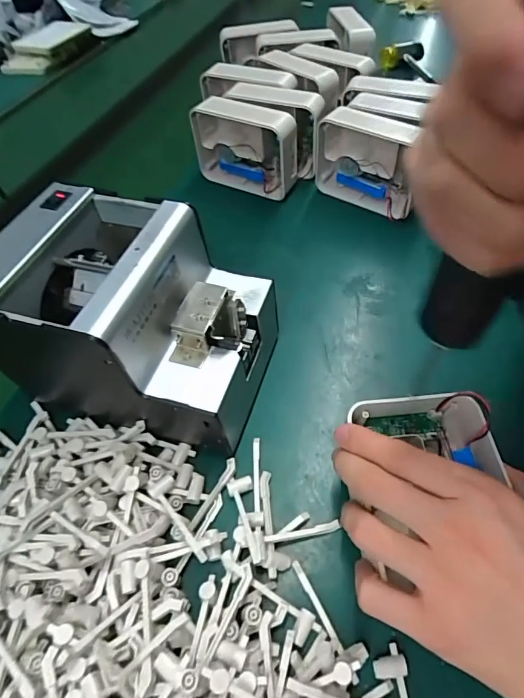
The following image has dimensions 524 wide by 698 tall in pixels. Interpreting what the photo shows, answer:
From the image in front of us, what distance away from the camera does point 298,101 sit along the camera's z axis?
465 millimetres

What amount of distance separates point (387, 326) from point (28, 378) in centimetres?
31.1

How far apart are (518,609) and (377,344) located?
23.0cm

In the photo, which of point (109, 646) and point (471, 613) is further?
point (109, 646)

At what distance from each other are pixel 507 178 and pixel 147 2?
1.26 m

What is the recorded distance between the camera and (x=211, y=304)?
0.30 meters

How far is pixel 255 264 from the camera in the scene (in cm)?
48.1

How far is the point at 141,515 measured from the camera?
314 mm

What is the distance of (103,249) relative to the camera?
0.35 meters

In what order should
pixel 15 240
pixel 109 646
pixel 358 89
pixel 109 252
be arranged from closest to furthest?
pixel 109 646
pixel 15 240
pixel 109 252
pixel 358 89

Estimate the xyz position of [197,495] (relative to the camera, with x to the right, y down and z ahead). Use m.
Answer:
(-0.046, 0.106, 0.326)

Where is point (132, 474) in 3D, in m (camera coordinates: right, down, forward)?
(-0.090, 0.086, 0.315)

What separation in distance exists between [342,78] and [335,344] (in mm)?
372

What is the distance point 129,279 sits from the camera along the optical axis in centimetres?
26.7

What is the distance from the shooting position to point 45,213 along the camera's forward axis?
306 millimetres

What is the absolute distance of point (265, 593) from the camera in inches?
11.22

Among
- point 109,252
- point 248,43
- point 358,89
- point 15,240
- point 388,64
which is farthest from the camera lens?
point 388,64

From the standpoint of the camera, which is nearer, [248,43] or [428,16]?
[248,43]

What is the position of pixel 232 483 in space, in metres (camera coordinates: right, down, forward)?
(-0.020, 0.099, 0.329)

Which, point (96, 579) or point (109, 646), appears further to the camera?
point (96, 579)

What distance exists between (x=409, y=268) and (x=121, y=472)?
1.084 ft

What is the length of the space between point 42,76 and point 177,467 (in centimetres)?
85.4

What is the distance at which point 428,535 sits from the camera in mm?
225
